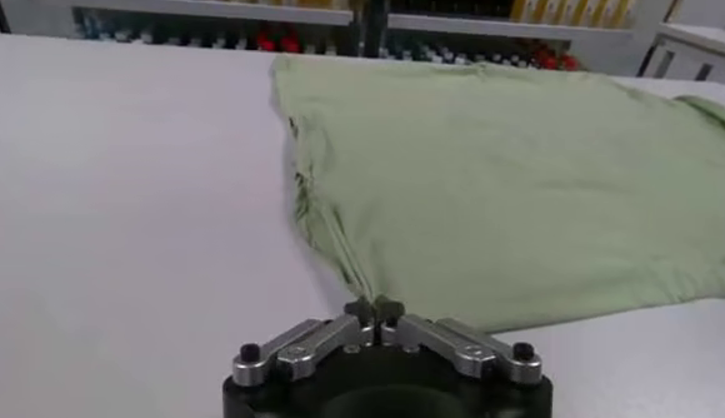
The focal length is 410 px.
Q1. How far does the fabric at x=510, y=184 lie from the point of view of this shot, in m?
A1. Close to 0.374 meters.

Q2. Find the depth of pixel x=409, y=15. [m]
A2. Looks like 1.256 meters.

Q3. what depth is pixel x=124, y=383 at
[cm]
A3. It's about 18.7 centimeters away.

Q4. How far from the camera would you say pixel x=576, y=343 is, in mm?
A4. The depth is 243 millimeters.

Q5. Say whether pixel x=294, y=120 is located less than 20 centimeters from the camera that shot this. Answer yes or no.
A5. No.

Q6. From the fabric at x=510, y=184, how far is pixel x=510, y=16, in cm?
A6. I'd say 122.0 centimeters.

